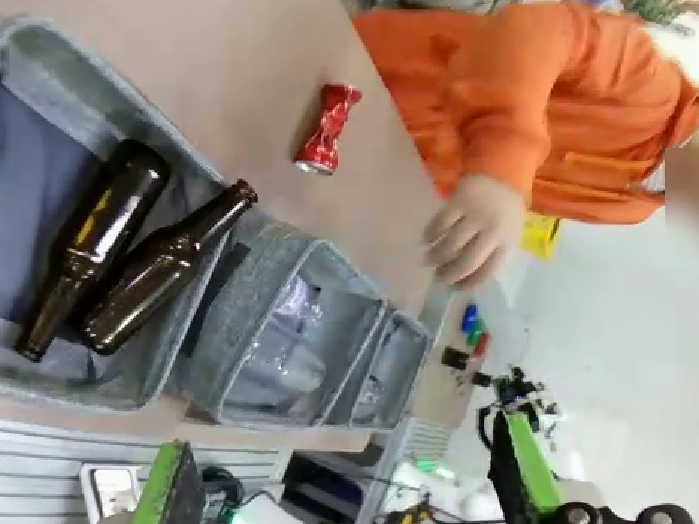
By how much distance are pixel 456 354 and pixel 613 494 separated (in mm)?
1904

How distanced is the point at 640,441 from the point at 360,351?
10.523 feet

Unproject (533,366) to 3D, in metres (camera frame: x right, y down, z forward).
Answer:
(1.297, 0.714, 3.597)

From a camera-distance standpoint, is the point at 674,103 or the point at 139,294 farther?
the point at 674,103

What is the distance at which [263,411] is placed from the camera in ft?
2.261

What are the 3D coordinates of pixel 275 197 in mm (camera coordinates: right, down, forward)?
(-91, -80, 663)

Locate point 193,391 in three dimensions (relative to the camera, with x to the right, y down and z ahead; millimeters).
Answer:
(-160, 133, 529)

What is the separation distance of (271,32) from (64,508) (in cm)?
67.7

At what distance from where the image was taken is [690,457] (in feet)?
9.578

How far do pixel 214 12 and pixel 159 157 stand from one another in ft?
0.589

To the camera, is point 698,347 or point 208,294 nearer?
point 208,294

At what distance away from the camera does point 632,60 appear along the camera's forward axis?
2.491 feet

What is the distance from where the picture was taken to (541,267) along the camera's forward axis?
3.810 metres

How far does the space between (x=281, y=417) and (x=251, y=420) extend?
0.366ft

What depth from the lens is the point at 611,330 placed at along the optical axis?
3.437 m

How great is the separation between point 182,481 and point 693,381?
385.1 centimetres

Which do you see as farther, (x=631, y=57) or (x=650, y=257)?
(x=650, y=257)

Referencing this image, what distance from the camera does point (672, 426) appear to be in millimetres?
3042

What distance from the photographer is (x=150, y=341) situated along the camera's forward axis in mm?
473

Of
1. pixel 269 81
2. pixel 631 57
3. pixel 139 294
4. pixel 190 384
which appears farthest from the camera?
pixel 631 57

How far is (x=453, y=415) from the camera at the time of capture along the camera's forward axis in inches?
109.86

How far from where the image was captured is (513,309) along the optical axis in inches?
121.25

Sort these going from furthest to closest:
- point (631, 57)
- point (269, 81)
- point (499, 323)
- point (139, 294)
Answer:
point (499, 323) → point (631, 57) → point (269, 81) → point (139, 294)
